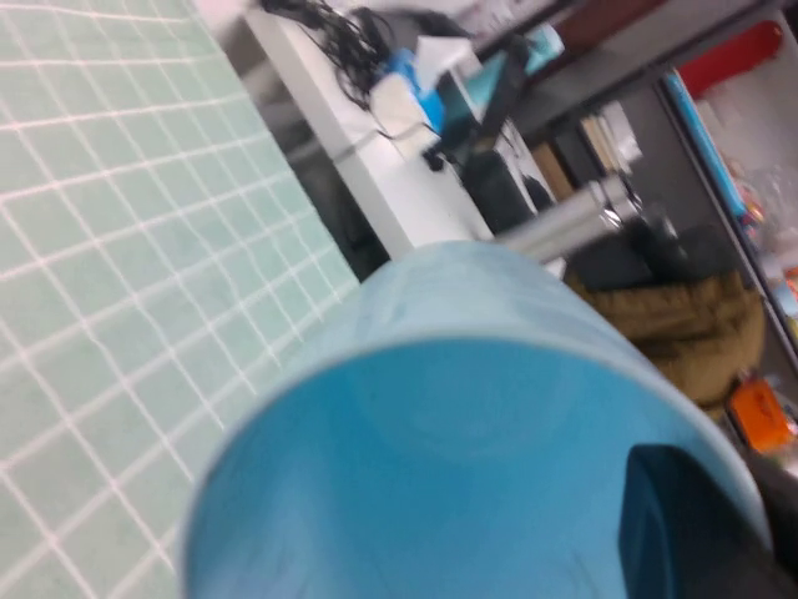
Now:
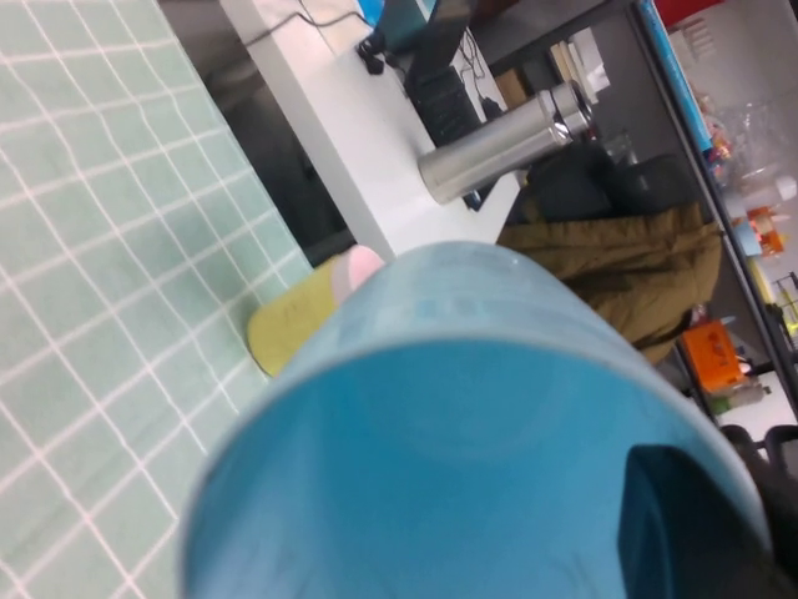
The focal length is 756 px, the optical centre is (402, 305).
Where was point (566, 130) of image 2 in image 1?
[617, 217]
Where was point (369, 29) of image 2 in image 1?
[435, 136]
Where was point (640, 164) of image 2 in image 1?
[679, 235]
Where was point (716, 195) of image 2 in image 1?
[752, 257]
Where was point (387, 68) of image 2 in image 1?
[446, 164]
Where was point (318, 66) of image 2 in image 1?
[392, 171]
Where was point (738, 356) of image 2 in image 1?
[785, 415]
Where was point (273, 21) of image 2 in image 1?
[356, 138]
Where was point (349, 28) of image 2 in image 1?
[417, 136]
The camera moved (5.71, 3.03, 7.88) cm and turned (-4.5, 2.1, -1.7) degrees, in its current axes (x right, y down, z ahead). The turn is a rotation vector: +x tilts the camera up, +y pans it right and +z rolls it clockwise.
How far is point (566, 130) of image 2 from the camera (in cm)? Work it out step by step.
Same point in image 1: (617, 217)
Lens distortion: small
Corrected for the turn = (617, 217) rotated by (4.5, -2.1, 1.7) degrees = (593, 163)
Parallax in y = 163 - 130 = 33 px
Pixels from centre = 163 - 305 = -142 px
Depth = (focal length * move down - pixels from centre * move ahead) / parallax = (756 * 3.03 - (-142) * 7.88) / 33 = (2290.68 - (-1118.96)) / 33 = 3409.64 / 33 = 103.3 cm
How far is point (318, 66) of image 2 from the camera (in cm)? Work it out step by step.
Same point in image 1: (392, 171)
Lens distortion: small
Corrected for the turn = (392, 171) rotated by (4.5, -2.1, 1.7) degrees = (369, 108)
Parallax in x = 369 - 318 = 51 px
Pixels from centre = 369 - 402 = -33 px
Depth = (focal length * move right - pixels from centre * move ahead) / parallax = (756 * 5.71 - (-33) * 7.88) / 51 = (4316.76 - (-260.04)) / 51 = 4576.8 / 51 = 89.7 cm
